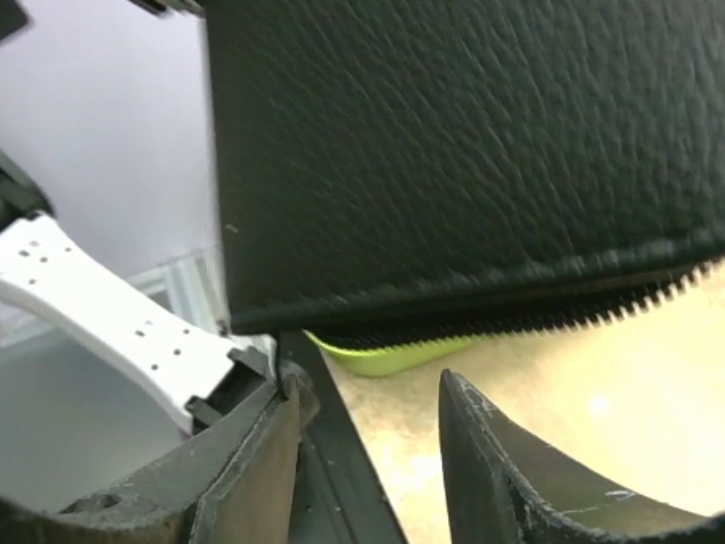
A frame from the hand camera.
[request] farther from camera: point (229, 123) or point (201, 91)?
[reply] Point (201, 91) is further.
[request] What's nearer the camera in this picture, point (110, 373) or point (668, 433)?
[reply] That would be point (668, 433).
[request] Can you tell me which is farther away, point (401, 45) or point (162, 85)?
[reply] Point (162, 85) is further away.
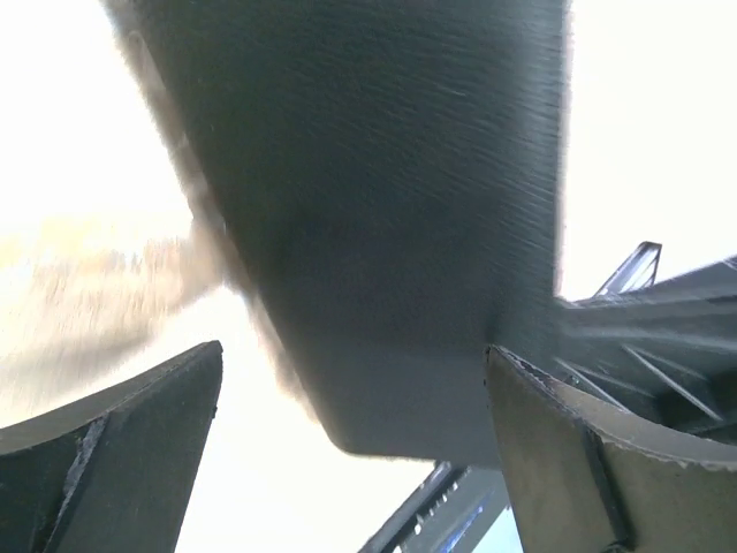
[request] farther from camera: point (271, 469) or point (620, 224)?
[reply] Point (620, 224) is further.
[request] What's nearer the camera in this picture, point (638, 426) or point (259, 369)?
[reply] That would be point (638, 426).
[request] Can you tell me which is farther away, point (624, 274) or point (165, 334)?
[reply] Point (624, 274) is further away.
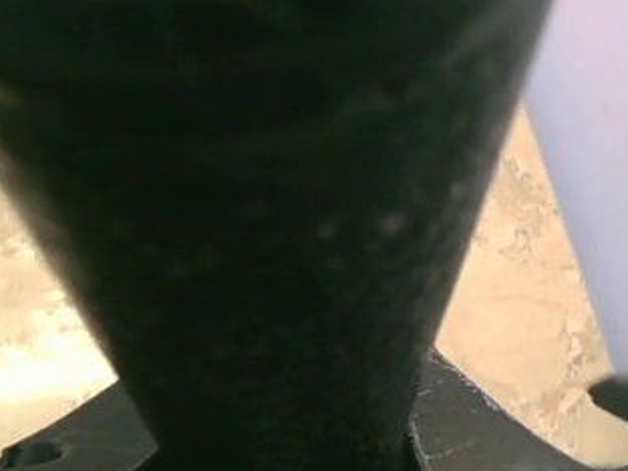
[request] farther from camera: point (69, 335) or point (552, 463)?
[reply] Point (69, 335) is further.
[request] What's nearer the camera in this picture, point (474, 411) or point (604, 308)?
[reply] That would be point (474, 411).
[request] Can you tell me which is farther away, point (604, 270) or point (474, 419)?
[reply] Point (604, 270) is further away.
